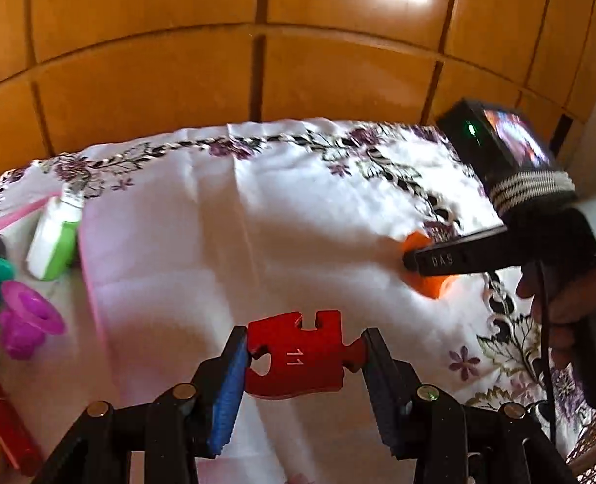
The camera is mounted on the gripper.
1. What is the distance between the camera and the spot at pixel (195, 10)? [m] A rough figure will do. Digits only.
0.34
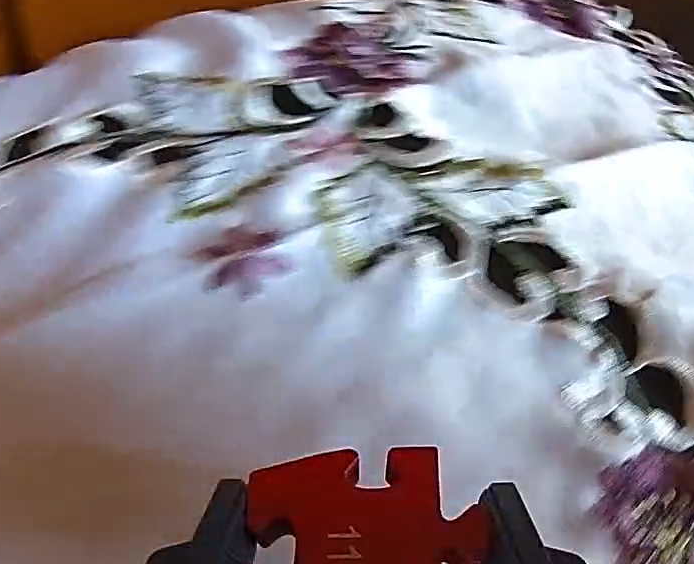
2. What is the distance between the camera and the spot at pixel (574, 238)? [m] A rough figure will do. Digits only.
0.21
